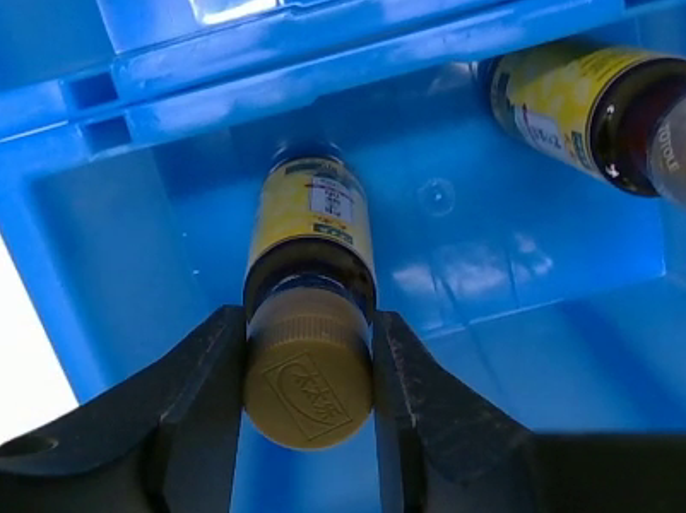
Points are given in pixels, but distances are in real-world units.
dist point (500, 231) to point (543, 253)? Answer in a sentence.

Point (500, 231) and point (543, 253) sit about 23 mm from each other.

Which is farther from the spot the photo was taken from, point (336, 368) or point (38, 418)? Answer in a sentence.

Of point (336, 368) and point (38, 418), the one sitting further away is point (38, 418).

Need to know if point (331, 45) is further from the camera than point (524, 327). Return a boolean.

false

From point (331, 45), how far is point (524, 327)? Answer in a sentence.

Going straight from point (331, 45) to point (524, 327) covers 177 mm.

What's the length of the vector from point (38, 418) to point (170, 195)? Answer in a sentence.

The vector from point (38, 418) to point (170, 195) has a length of 132 mm.

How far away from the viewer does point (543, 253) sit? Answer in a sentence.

The camera's distance to point (543, 253) comes out to 299 mm.

